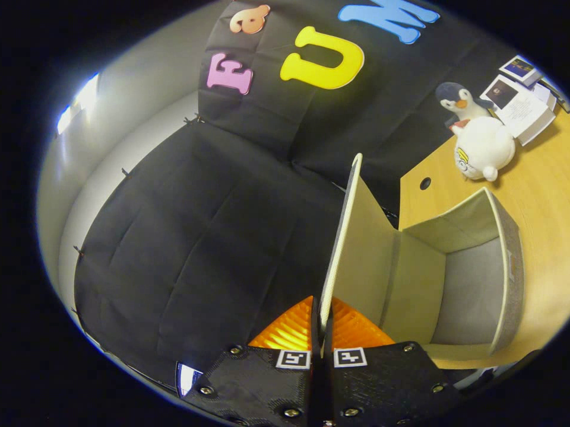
Tell me the distance between the camera and the storage box at [469, 279]. I need it in mm. No need to be exact.
Answer: approx. 221 millimetres
what is distance between the spot at pixel [279, 219] and the storage box at [469, 279]
I need it in mm. No need to be exact.
Answer: approx. 731 millimetres
what's the real distance the spot at pixel [312, 150] to the spot at pixel [237, 216]
I need it in mm. No need to be exact.
Answer: approx. 511 millimetres
